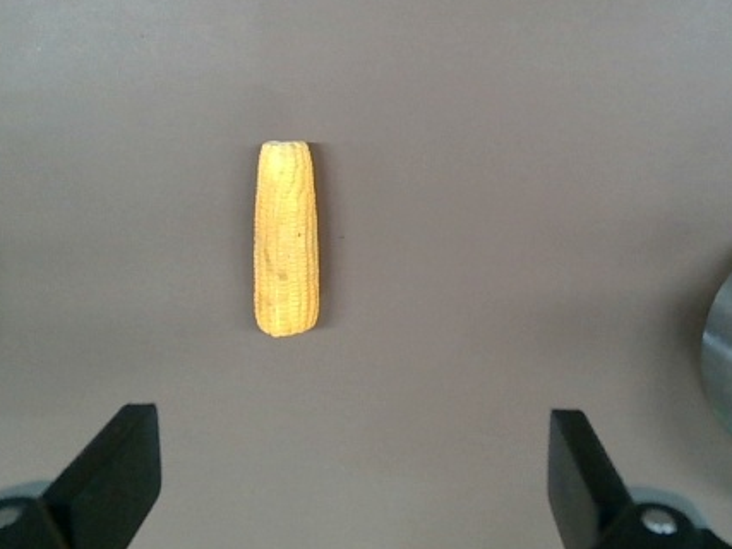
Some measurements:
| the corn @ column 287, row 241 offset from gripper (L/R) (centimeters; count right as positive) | -7.5 |
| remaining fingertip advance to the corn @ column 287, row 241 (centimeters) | 34.4 |
